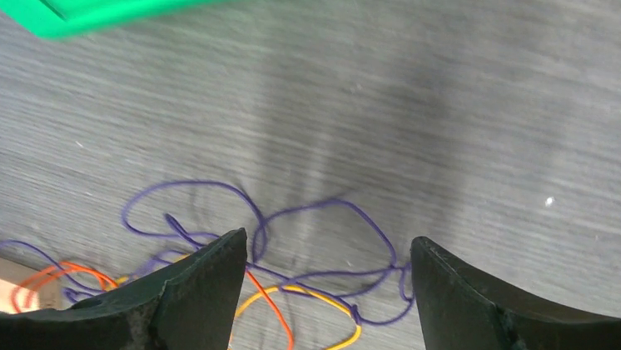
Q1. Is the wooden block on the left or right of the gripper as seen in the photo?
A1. left

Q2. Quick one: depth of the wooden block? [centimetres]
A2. 20.1

